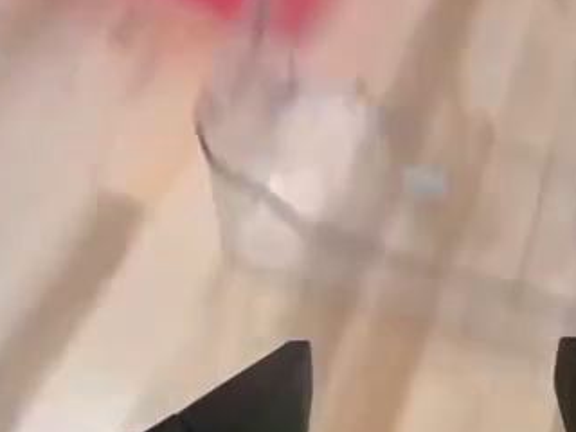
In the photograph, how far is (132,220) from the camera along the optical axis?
1.150 ft

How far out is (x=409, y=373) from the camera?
0.323 m

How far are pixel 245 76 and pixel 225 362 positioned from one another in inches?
7.72

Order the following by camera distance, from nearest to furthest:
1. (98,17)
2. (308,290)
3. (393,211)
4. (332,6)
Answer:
(308,290), (393,211), (98,17), (332,6)

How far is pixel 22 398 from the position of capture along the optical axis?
29.8cm

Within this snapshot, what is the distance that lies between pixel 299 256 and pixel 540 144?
20.8cm

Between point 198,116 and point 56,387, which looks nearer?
point 56,387

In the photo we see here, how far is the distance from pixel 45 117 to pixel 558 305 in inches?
13.24

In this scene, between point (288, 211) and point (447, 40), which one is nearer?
point (288, 211)

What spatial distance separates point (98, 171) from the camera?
0.363m

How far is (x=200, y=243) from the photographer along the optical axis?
34.9cm

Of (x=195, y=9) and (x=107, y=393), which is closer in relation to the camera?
(x=107, y=393)

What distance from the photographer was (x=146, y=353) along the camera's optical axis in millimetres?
315

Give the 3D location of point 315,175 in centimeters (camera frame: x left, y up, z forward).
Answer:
(-1.9, 2.6, 38.0)

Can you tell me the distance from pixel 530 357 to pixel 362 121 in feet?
0.632

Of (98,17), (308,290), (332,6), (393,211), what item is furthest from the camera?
(332,6)

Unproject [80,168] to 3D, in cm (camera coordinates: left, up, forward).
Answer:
(11.7, 2.6, 36.2)

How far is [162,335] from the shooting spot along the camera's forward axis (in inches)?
12.61

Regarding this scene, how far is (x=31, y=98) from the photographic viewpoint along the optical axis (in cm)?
38.1

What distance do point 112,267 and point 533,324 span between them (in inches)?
9.91

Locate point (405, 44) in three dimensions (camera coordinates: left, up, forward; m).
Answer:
(-0.091, 0.131, 0.448)

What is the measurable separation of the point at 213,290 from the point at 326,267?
67 millimetres

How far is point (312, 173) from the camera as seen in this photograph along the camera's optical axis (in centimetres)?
38.0
